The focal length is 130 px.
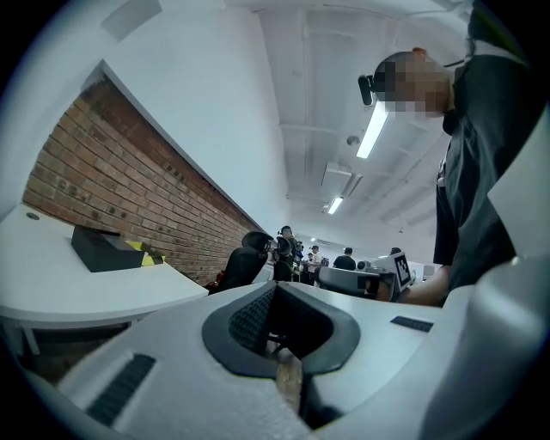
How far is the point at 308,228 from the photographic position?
493.7 cm

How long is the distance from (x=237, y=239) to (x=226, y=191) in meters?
0.972

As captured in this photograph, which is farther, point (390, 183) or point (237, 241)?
point (390, 183)

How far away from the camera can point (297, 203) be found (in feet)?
15.880

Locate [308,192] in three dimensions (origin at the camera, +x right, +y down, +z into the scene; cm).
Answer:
(107.4, -84.1, 414.6)

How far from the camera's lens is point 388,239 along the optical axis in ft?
13.174

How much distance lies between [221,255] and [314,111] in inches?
104.52

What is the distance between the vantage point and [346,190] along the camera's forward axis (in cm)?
297.1

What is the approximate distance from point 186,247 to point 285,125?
8.100 feet

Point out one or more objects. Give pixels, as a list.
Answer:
- container (103, 248)

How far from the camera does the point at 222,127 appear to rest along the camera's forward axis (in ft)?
3.037

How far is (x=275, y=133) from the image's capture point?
2052mm

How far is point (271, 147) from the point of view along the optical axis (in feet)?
6.650

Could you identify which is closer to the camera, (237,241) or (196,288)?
(196,288)

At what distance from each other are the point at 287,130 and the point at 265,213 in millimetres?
1720

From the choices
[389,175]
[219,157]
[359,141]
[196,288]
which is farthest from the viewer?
[389,175]

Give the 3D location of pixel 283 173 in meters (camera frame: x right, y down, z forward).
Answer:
(0.197, -1.144, 3.162)

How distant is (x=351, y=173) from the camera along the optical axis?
230.6 centimetres
